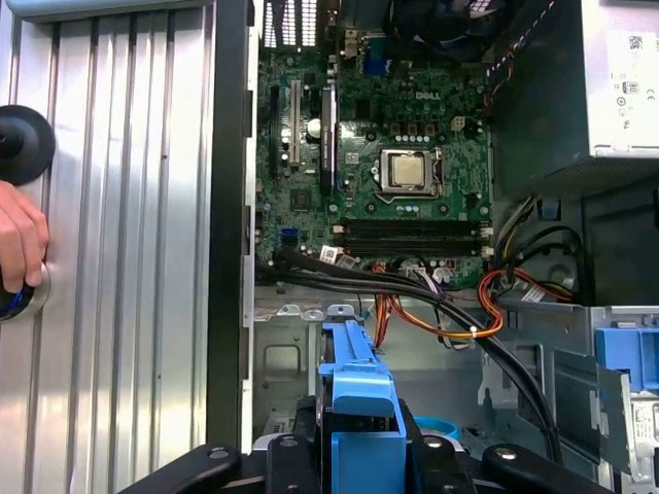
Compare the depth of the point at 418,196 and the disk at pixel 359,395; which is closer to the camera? the disk at pixel 359,395
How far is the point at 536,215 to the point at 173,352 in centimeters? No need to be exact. around 41cm
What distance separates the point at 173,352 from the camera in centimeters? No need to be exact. around 41cm
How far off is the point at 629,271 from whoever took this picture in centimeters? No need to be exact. around 36cm
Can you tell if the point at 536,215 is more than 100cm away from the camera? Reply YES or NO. NO
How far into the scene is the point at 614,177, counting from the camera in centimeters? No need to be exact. around 34cm
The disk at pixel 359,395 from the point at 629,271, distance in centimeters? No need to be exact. around 37cm
